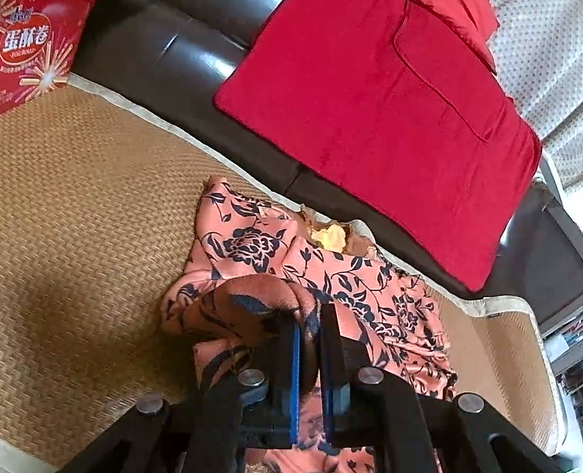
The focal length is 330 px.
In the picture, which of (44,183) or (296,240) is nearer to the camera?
(44,183)

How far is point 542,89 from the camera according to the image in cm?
76.6

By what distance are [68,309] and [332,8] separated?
61.5 cm

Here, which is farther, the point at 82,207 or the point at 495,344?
the point at 495,344

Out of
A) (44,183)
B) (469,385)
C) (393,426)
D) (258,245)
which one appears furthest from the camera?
(469,385)

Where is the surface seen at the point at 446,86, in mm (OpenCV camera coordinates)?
(341, -331, 604)

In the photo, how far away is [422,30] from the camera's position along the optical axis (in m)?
0.555

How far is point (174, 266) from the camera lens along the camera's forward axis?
1.034 ft

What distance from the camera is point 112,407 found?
0.191 metres

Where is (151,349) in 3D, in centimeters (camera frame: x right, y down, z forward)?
(-11.8, 9.5, 24.5)

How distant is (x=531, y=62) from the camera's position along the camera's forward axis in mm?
734

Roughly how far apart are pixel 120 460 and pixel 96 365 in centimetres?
19.1

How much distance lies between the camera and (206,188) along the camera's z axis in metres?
0.420

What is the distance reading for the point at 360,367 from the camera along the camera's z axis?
0.089 metres

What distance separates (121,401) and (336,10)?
661mm

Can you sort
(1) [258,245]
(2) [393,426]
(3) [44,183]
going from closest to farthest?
(2) [393,426] → (3) [44,183] → (1) [258,245]

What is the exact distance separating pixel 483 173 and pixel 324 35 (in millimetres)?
503

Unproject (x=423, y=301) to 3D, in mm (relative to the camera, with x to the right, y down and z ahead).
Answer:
(214, 107, 494)

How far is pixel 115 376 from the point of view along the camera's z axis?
0.685ft

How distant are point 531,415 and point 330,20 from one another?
0.946 meters

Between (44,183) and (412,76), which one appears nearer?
(44,183)

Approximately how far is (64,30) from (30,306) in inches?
14.76

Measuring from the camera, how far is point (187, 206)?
1.251ft
